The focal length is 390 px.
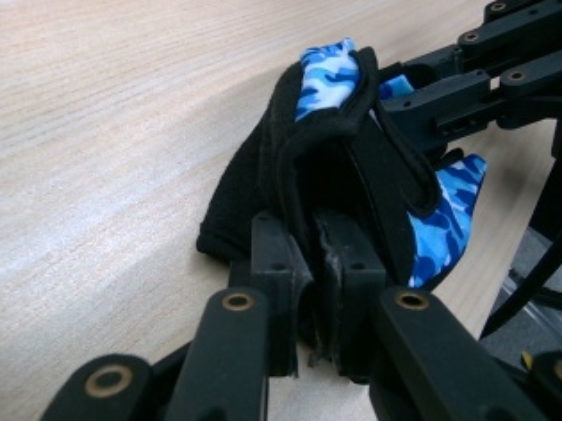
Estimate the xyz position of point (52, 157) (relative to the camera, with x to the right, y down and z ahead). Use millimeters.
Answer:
(-63, -15, 105)

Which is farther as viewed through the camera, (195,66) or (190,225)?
(195,66)

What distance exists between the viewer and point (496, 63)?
0.518ft

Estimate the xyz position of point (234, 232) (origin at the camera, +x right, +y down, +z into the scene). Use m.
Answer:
(-0.012, 0.006, 0.097)

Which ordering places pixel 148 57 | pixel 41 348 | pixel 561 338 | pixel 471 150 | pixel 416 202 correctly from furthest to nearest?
pixel 561 338 > pixel 471 150 > pixel 148 57 > pixel 416 202 > pixel 41 348

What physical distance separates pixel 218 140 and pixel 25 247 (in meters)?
0.067

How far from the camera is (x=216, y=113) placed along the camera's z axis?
13.9 cm

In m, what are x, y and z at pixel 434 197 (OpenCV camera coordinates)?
(0.042, -0.004, 0.107)

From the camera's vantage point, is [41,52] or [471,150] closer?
[41,52]

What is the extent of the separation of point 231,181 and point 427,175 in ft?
0.179

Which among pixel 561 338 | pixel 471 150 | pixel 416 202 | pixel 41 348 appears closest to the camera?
pixel 41 348

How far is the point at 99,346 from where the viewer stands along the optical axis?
8.8 cm

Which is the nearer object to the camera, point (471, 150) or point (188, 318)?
point (188, 318)

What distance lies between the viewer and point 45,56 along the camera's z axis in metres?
0.119

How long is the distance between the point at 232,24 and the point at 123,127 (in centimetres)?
7.9

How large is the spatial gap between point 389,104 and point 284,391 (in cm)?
10.2

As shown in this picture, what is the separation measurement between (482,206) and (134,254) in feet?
0.512

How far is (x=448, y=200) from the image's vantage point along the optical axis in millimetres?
117

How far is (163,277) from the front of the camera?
10.3cm

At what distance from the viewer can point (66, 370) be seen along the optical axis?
8.4cm

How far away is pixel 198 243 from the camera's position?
106mm

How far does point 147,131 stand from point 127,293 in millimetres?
53

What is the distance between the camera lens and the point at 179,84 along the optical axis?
13.8cm
